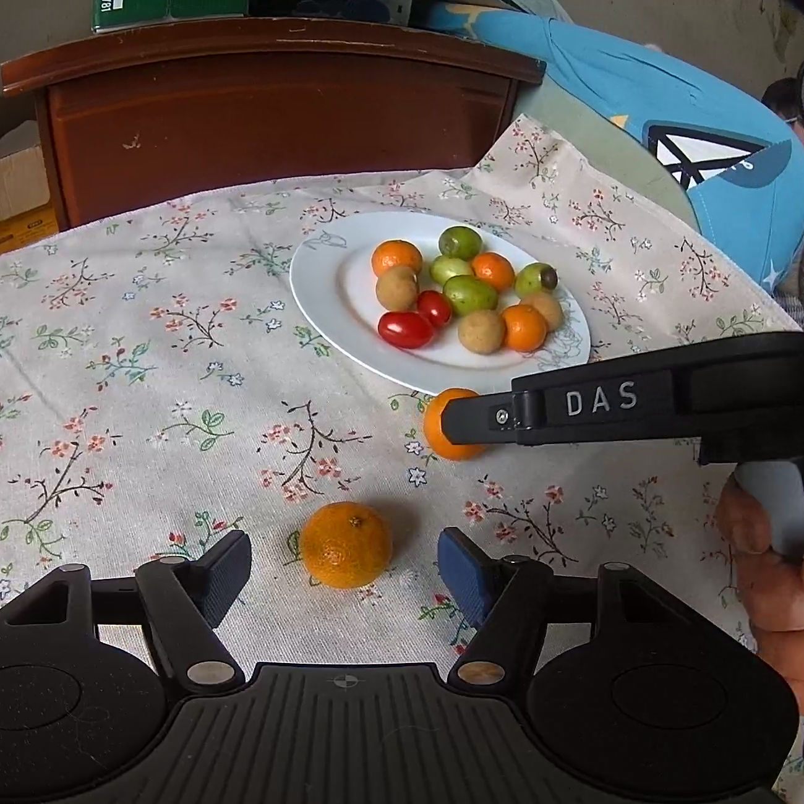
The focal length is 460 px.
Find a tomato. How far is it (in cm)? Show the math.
Pixel: (406, 330)
Opposite edges: (377, 329), (433, 329)
Span in the image = 433 - 377 = 56 px
Physical span ≈ 3.1 cm
Distance = focal length · physical span / span in the image = 460 · 3.1 / 56 = 25.5 cm
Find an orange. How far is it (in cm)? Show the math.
Pixel: (344, 542)
Opposite edges: (301, 555), (389, 535)
Span in the image = √((389 - 301)² + (555 - 535)²) = 90 px
Physical span ≈ 3.3 cm
Distance = focal length · physical span / span in the image = 460 · 3.3 / 90 = 16.9 cm
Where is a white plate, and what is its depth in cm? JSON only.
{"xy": [334, 280], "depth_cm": 28.3}
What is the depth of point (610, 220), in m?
0.346
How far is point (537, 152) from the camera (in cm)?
37.2
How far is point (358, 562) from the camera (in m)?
0.159
